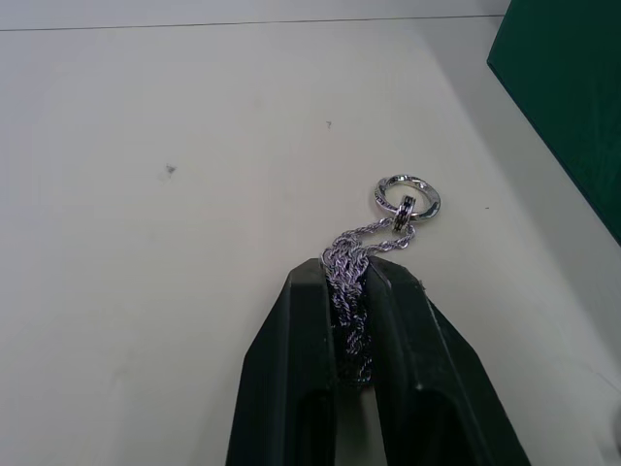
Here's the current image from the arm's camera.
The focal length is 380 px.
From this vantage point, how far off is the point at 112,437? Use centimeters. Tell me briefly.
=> The distance from the camera to the point at 112,437 is 7.8 centimeters.
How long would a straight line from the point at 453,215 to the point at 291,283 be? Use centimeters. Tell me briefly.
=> Measured in 3D, the distance from the point at 453,215 to the point at 291,283 is 6.1 centimeters.
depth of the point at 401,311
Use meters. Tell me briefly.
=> Looking through the camera, the point at 401,311 is about 0.070 meters away.
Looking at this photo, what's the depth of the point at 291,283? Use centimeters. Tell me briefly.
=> Along the camera's viewing axis, the point at 291,283 is 8.0 centimeters out.
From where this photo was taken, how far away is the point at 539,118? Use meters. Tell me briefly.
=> The depth of the point at 539,118 is 0.138 meters.
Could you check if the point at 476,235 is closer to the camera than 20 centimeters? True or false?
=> True.
